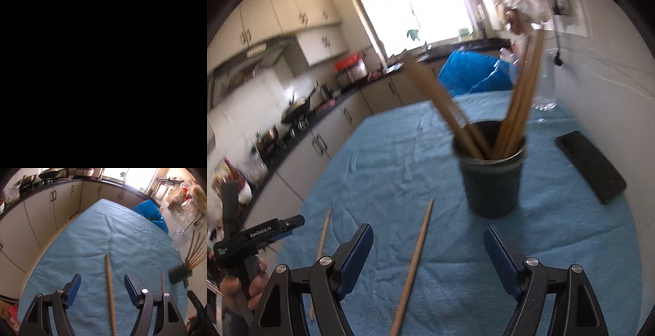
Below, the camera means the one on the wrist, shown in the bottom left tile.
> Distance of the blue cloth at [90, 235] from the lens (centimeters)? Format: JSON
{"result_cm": 22.9}
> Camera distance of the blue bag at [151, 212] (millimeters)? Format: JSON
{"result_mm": 620}
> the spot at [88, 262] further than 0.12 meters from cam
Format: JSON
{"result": true}
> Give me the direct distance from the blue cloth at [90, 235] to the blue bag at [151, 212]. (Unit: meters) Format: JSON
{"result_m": 0.766}
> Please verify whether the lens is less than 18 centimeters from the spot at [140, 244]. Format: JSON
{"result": false}
